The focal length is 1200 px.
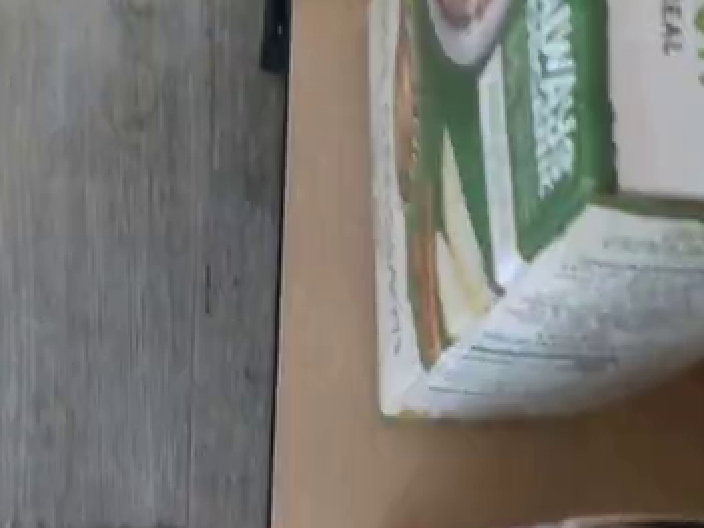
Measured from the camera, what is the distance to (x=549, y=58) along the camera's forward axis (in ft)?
0.553

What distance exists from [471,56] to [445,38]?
2.3cm

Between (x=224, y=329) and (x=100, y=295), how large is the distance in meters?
0.044

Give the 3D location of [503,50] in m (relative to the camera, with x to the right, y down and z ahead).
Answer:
(0.024, -0.034, 0.193)

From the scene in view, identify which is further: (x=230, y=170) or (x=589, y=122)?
(x=230, y=170)

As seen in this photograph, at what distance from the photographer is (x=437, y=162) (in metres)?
0.247

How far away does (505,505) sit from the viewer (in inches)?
13.48

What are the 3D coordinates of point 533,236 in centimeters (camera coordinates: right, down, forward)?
(2.7, -0.4, 17.8)

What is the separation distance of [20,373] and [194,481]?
0.069 m

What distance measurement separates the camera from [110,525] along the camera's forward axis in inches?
16.17

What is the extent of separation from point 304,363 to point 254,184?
0.379 feet

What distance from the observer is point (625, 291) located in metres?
0.194

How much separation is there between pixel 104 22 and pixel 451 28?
25.8 centimetres

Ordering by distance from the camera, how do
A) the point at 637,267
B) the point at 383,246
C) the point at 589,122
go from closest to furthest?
the point at 589,122
the point at 637,267
the point at 383,246

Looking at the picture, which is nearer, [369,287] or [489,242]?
[489,242]

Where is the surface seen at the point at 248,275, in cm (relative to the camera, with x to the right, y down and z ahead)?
(-3.7, 0.4, 43.9)

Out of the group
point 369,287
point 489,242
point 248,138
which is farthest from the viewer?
point 248,138

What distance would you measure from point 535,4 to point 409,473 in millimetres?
196

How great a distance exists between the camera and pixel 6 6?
462mm

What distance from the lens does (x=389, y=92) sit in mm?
309

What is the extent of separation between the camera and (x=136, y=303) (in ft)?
1.422

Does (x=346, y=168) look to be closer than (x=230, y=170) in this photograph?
Yes

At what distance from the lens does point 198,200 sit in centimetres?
44.6
